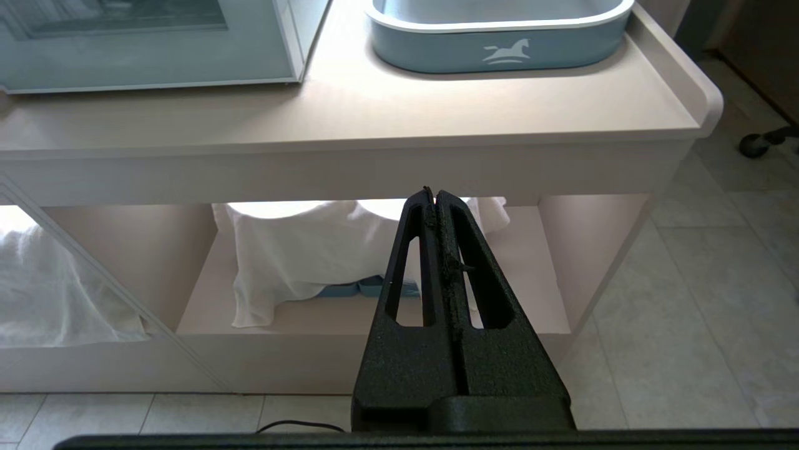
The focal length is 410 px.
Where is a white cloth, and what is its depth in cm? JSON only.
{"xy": [293, 249], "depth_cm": 76.3}
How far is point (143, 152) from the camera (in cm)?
45.6
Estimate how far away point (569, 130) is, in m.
0.425
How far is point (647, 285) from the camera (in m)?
1.287
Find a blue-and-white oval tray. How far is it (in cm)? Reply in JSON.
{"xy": [499, 43], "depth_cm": 48.1}
